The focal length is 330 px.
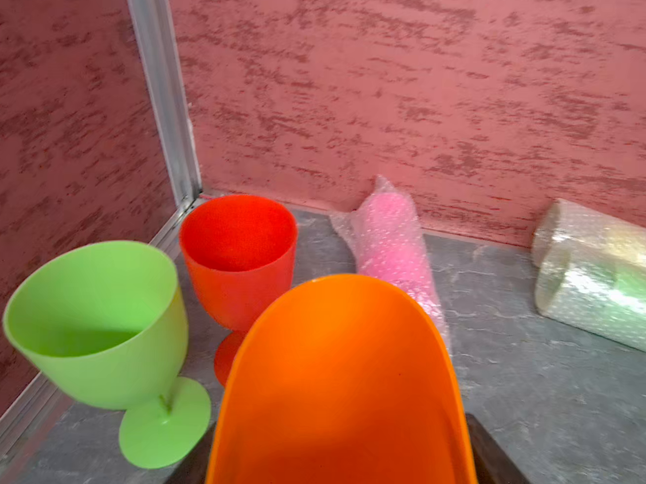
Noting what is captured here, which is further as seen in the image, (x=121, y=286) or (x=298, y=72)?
(x=298, y=72)

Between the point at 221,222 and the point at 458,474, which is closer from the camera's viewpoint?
the point at 458,474

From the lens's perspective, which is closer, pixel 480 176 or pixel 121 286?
pixel 121 286

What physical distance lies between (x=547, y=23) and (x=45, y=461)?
2.058ft

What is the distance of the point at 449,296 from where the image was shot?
0.434 metres

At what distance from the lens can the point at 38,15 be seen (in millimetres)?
320

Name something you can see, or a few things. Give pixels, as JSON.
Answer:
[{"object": "upright green glass", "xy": [99, 320]}]

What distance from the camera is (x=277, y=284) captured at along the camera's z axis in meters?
0.241

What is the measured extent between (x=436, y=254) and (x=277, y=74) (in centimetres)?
33.2

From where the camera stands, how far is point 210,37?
455 mm

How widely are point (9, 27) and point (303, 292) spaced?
1.221 ft

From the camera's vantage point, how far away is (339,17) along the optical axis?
405mm

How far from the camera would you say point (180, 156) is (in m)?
0.548

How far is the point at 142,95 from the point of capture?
0.472m

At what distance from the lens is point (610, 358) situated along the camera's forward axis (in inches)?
14.96

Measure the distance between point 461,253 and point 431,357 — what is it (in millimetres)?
453

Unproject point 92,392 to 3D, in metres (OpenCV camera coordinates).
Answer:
(-0.126, 0.078, 0.190)

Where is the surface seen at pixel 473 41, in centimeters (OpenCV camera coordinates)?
(18.1, -22.5, 38.7)
